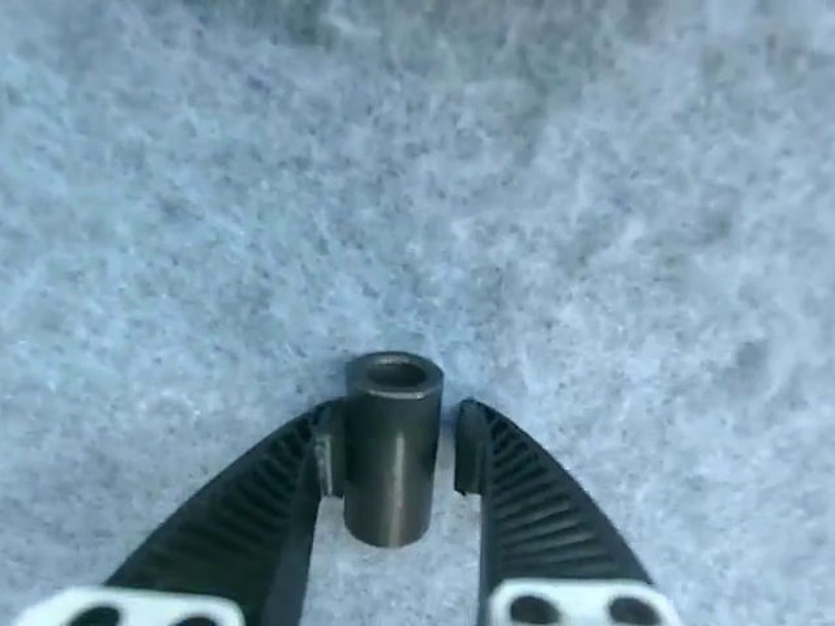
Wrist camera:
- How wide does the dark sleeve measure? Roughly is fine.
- 2 cm
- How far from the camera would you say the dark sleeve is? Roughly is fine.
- 11 cm
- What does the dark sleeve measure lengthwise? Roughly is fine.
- 4 cm
